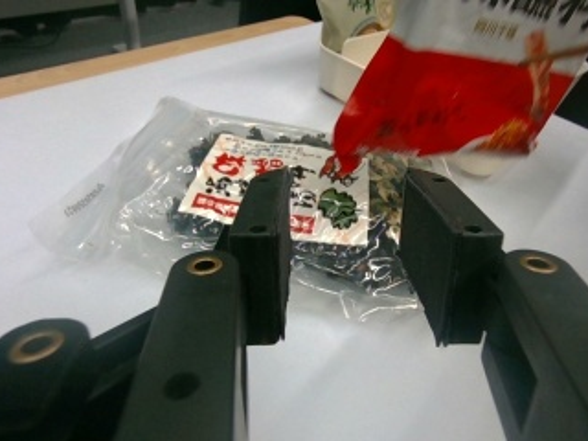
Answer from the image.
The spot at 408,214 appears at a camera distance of 110 mm.
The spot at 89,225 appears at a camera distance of 257 mm.
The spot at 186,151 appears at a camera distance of 302 mm.
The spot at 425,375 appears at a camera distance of 217 mm.
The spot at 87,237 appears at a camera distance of 252 mm.
